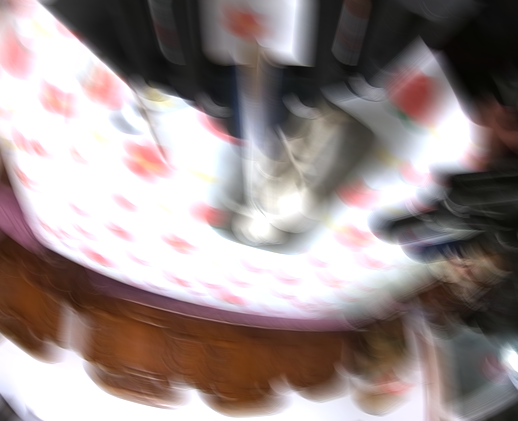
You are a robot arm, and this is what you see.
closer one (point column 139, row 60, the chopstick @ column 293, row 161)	point column 139, row 60
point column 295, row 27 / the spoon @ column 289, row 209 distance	22 centimetres
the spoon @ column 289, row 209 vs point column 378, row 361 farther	point column 378, row 361
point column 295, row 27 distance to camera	14 centimetres
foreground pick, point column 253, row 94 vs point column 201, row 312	point column 253, row 94
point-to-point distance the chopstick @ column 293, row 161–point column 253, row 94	15 centimetres
